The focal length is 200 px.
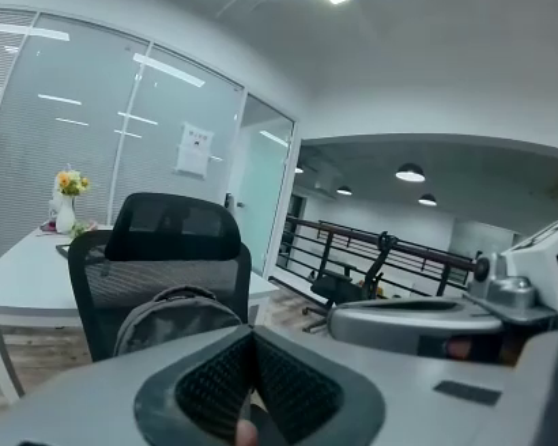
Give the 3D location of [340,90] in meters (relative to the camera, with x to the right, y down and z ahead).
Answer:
(0.872, -1.767, 2.466)

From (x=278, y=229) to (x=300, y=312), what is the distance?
1135mm

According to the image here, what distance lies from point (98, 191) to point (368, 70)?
3256mm

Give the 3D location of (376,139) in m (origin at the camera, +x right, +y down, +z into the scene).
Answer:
(1.170, -0.980, 2.271)

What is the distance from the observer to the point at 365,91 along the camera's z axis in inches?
88.34

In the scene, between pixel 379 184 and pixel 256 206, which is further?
pixel 379 184

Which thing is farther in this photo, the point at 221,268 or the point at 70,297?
the point at 221,268

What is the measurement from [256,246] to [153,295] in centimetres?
243.2

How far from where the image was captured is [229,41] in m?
1.771

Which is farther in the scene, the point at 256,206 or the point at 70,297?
the point at 256,206

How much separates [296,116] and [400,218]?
4549mm

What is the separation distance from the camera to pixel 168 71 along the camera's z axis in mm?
1440

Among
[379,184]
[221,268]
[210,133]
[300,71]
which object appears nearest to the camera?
[221,268]

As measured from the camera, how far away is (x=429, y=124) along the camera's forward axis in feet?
5.851

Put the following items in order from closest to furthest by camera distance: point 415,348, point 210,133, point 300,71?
point 415,348 < point 210,133 < point 300,71

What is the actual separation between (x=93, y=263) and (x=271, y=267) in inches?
104.21

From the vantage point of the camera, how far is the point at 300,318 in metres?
2.036

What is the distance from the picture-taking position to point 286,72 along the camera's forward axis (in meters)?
2.390

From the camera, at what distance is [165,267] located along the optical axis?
0.483 metres

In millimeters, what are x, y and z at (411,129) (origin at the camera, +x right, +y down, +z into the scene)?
(1411, -960, 1902)

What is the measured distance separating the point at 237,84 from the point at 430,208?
5.700 m

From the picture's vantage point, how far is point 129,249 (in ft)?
1.271

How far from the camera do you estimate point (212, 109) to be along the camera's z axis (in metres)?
1.845
